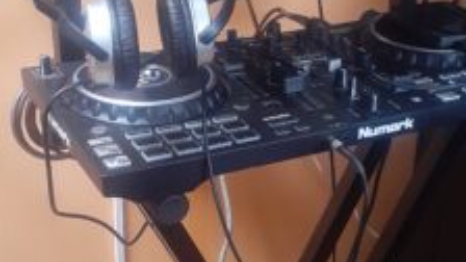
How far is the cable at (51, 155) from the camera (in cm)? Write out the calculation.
Edge pixels: (50, 97), (133, 246)
Actual span ≈ 16.0 cm
Apparent span = √((133 - 50)² + (246 - 97)²) = 171 px
Focal length ≈ 650 px
Distance = focal length × actual span / apparent span = 650 × 16.0 / 171 = 60.8 cm
